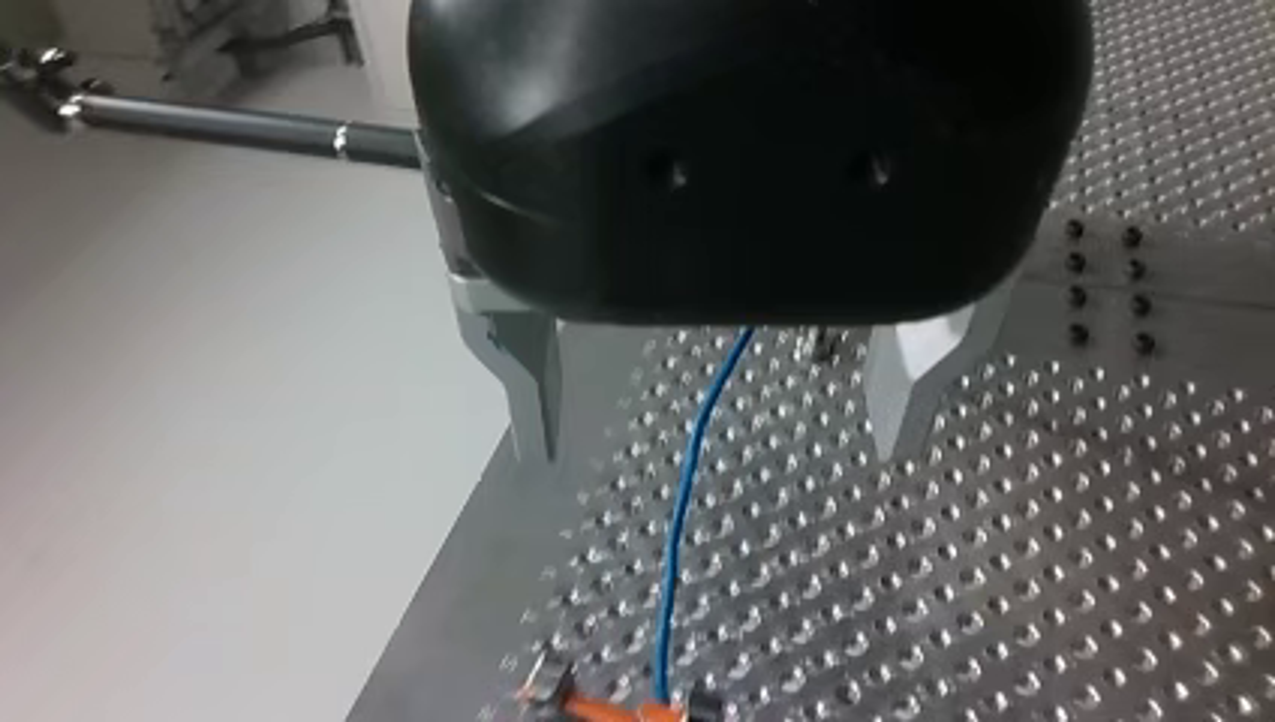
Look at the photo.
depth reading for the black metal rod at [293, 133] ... 0.709 m
